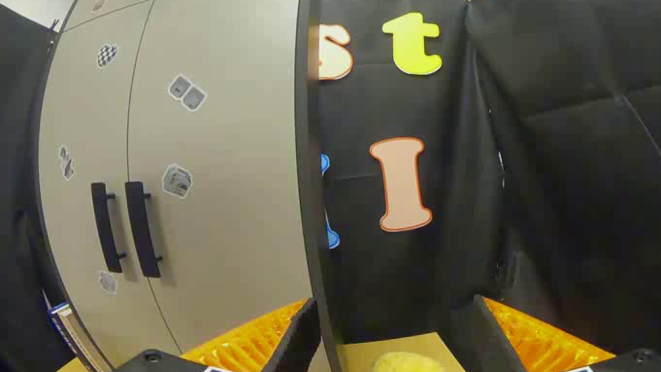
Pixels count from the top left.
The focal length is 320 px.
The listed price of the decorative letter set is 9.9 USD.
I want to know how far the cabinet seen at (202, 156) is from the camera. In centimetres, please. Roughly is fine.
39 cm.
What distance is pixel (643, 302) from the camera at? In centimetres, please. Roughly is fine.
Looks like 30 cm.
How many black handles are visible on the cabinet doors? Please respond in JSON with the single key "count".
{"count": 2}
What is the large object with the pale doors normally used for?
Storing items
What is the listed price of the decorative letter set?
9.9 USD
Quick sanity check: pixel (199, 91) more than 20 cm out from the camera? Answer yes or no.
yes
How far does pixel (507, 82) lie from the point of view of this shot? In centimetres, please. Roughly is fine.
Pixel (507, 82) sits about 69 cm away.
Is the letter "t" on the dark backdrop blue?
No, it is yellow-green.
